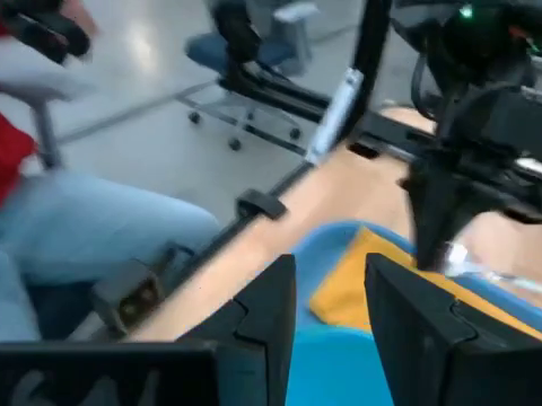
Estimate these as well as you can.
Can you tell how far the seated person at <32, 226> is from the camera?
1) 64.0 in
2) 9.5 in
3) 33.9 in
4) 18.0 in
4
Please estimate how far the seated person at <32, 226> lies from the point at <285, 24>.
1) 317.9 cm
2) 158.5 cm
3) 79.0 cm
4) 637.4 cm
2
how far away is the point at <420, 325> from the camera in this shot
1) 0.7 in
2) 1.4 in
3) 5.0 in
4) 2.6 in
4
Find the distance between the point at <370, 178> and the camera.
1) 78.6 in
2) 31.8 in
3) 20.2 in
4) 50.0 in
3
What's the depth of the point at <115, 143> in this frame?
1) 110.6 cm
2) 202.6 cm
2
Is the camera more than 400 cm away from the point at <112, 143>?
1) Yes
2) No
2
